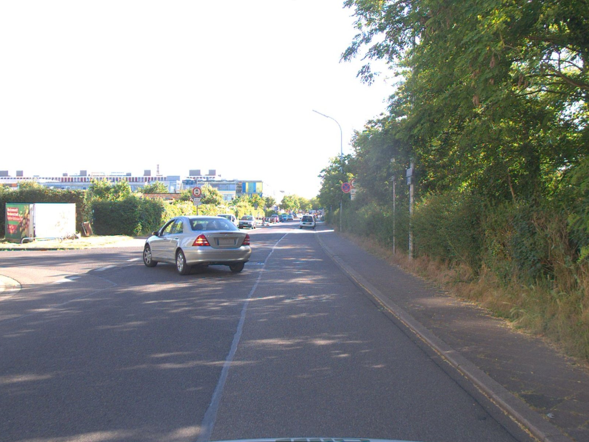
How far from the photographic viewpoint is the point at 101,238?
3075 centimetres

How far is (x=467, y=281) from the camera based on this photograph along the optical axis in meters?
11.1

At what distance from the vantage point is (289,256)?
1981 centimetres

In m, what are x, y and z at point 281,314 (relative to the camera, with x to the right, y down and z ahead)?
(-0.19, 1.31, 8.73)

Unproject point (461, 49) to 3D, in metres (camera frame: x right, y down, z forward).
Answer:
(2.03, -1.98, 7.21)

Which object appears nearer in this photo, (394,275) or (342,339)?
(342,339)

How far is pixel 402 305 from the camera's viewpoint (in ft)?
31.5

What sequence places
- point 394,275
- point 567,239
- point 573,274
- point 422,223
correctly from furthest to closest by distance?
point 422,223 → point 394,275 → point 567,239 → point 573,274

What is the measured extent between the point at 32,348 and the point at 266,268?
9101 mm

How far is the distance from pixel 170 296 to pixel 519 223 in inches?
236

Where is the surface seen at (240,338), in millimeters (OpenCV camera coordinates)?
(-651, 1345, 7164)

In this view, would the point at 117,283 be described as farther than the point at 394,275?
No

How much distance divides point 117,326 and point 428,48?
5.18 m

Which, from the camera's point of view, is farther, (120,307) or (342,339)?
(120,307)

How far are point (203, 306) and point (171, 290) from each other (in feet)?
6.88

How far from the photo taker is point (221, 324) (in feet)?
26.2

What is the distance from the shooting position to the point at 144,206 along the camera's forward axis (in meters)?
37.5

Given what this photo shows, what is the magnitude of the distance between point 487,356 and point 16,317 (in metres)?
6.46

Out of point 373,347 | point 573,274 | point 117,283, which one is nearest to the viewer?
point 373,347

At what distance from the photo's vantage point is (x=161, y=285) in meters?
12.2

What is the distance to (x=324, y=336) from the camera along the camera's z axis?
7.24m

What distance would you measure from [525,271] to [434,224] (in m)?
4.79

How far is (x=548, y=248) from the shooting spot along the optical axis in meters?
8.63
